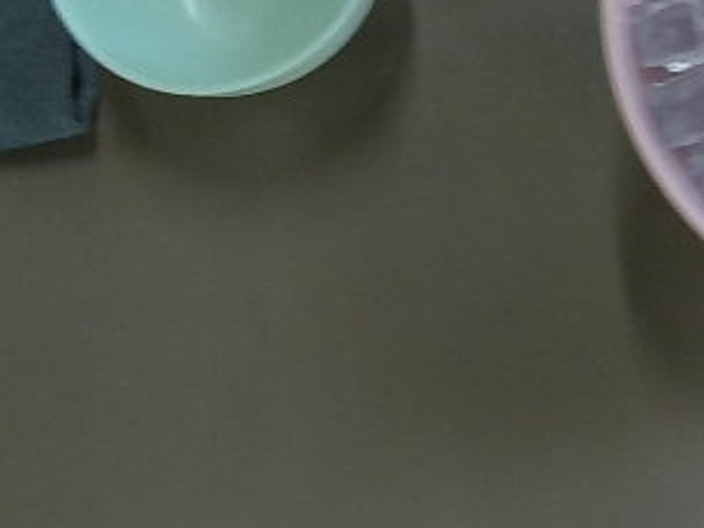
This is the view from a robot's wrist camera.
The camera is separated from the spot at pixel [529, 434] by 0.401 metres.
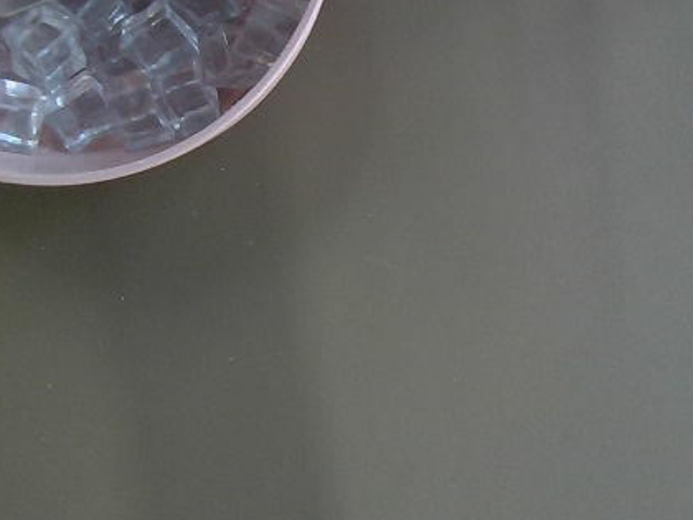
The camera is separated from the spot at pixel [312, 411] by 0.365 metres.
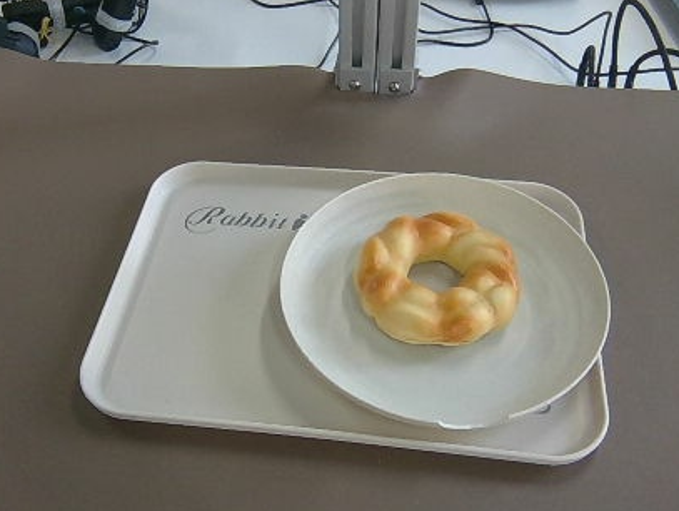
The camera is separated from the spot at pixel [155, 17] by 0.949 metres.
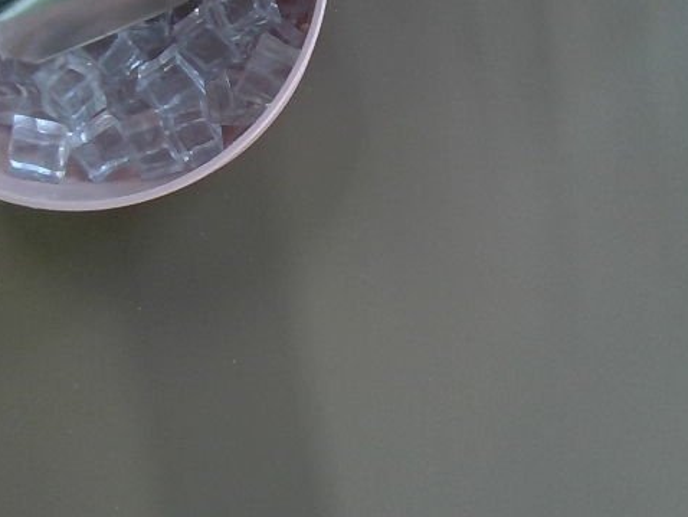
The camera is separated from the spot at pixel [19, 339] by 0.372 metres.
